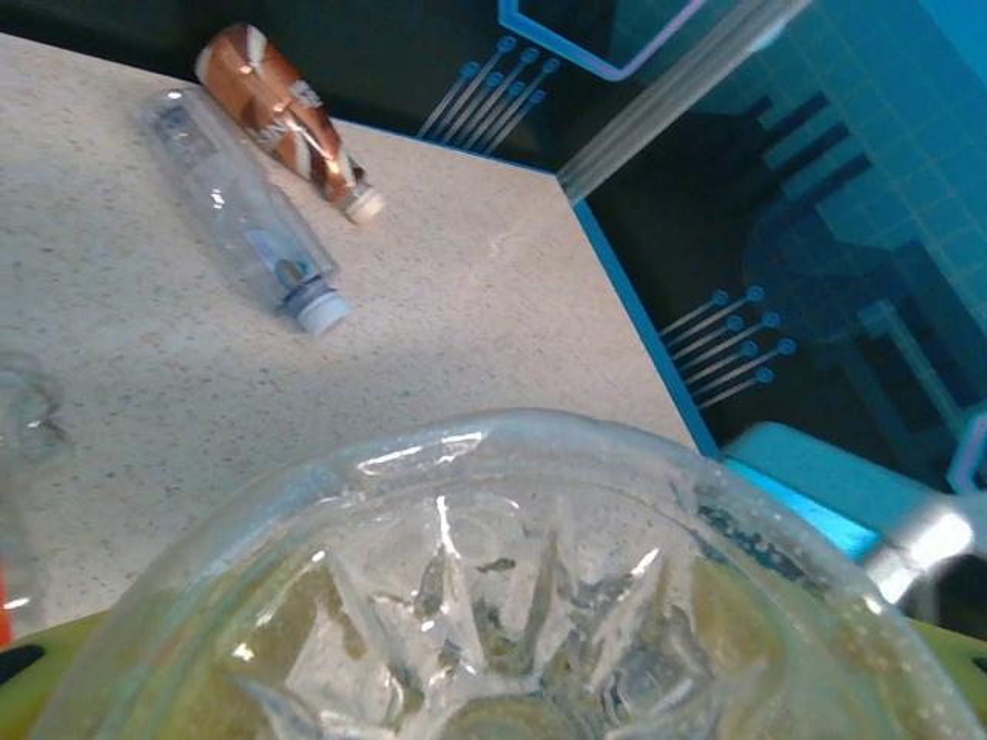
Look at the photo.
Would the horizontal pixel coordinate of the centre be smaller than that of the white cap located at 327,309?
no
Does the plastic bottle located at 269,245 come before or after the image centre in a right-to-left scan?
after
